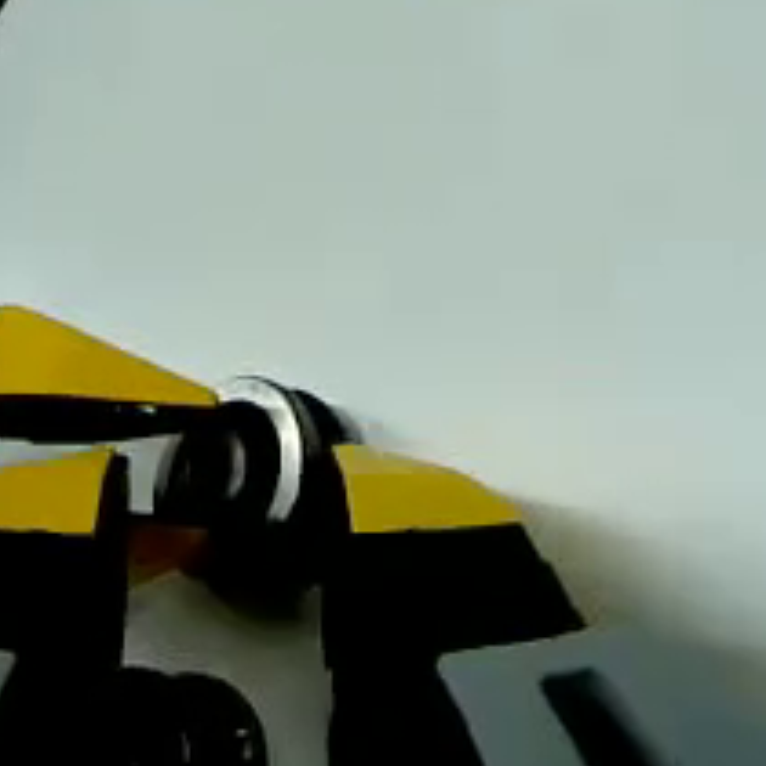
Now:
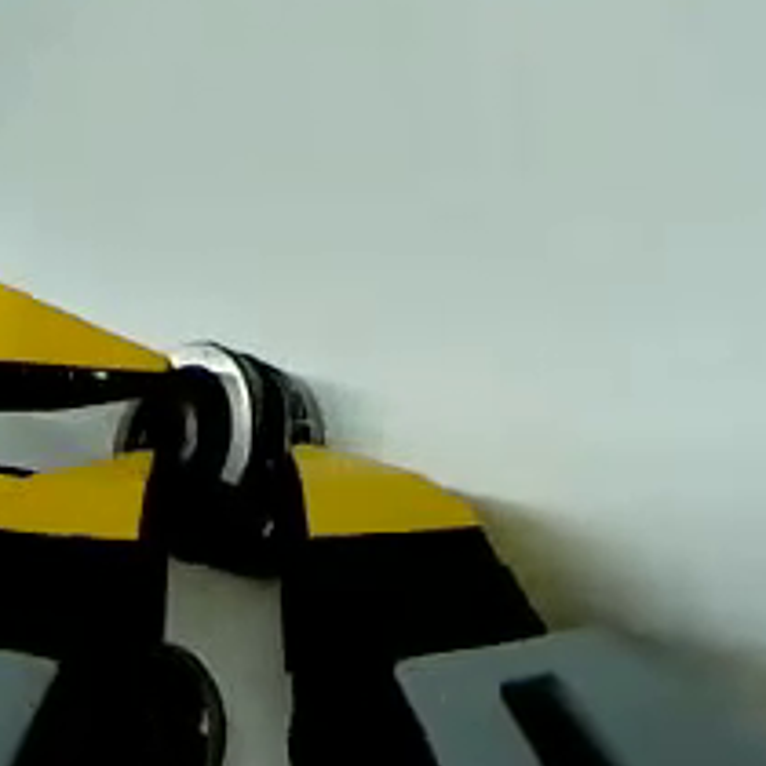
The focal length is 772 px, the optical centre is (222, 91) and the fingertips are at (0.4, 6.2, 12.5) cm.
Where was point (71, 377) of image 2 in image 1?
[116, 411]
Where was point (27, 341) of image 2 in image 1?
[72, 374]
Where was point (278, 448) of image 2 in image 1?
[323, 464]
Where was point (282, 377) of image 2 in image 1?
[331, 412]
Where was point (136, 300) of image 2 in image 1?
[177, 333]
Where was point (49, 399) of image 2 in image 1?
[91, 432]
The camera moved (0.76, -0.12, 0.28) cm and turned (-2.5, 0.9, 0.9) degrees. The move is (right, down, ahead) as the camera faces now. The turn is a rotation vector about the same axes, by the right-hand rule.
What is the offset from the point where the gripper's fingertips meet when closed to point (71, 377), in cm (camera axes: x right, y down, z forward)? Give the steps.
In image 1: (116, 411)
Lens distortion: too large to triangulate
Depth ≈ 13.3 cm
Right of the camera ≈ -2.8 cm
Down from the camera ≈ 5.3 cm
Offset = (right, down, depth) - fingertips = (-2.8, 5.3, 13.3) - (0.4, 6.2, 12.5) = (-3.2, -0.9, 0.8) cm
Is that point where the fingertips would close? maybe
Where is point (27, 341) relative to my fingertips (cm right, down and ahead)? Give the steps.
In image 1: (72, 374)
Lens distortion: too large to triangulate
Depth ≈ 13.5 cm
Right of the camera ≈ -3.6 cm
Down from the camera ≈ 4.6 cm
Offset = (right, down, depth) - fingertips = (-3.6, 4.6, 13.5) - (0.4, 6.2, 12.5) = (-4.0, -1.6, 1.0) cm
Is that point where the fingertips would close? maybe
